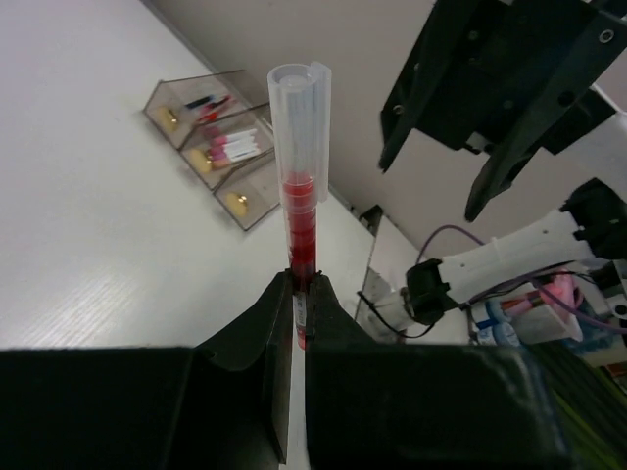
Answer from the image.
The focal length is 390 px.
- Give me the direct distance from the spot at (81,79) to the spot at (169,156). Answer in meters.
- Just about 0.150 metres.
- Depth reading at the spot at (129,148)? Answer in meters.
- About 0.520 metres from the camera.
- how far away is the spot at (358,70) from the camera in this shot
Answer in meters.
- I'd estimate 0.762 metres.
- What depth does the camera see the spot at (489,98) at? Answer in meters.
- It's about 0.237 metres away.
